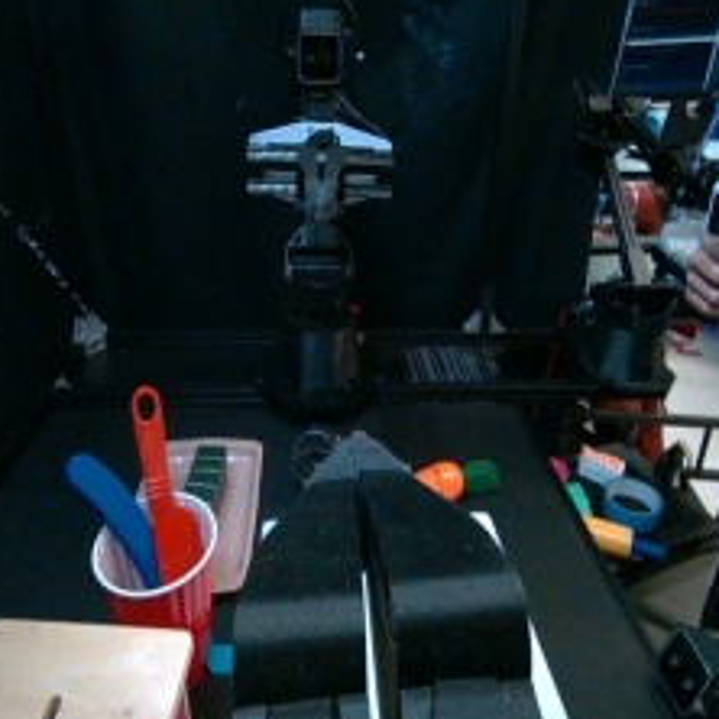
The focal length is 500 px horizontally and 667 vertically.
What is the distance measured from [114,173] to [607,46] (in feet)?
2.680

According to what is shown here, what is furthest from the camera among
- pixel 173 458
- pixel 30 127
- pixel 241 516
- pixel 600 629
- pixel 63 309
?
pixel 63 309

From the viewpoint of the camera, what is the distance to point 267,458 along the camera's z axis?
2.133ft

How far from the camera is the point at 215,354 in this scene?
856 millimetres

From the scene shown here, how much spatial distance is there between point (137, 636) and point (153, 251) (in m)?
0.647

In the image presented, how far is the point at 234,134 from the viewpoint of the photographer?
81.6 cm

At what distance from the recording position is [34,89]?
72.5 centimetres

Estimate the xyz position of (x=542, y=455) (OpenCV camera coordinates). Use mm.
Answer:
(249, 98, 684)

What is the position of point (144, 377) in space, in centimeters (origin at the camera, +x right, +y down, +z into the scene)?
(-34.8, 2.2, 79.3)

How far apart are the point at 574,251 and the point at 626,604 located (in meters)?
0.552

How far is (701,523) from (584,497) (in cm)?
17.9

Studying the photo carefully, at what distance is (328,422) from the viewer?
717 mm

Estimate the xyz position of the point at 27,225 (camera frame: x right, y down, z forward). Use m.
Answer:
(-0.484, -0.147, 0.710)

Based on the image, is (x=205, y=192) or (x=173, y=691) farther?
(x=205, y=192)

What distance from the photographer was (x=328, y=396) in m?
0.728

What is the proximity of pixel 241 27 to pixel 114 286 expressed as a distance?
1.298 ft

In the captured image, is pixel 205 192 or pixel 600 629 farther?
pixel 205 192

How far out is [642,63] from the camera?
9.138ft

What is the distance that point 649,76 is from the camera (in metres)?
2.811

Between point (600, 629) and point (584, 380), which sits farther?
point (584, 380)

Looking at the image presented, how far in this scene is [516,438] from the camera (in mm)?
709

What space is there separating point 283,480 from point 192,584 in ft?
0.837

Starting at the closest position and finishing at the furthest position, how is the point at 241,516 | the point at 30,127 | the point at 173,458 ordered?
the point at 241,516
the point at 173,458
the point at 30,127
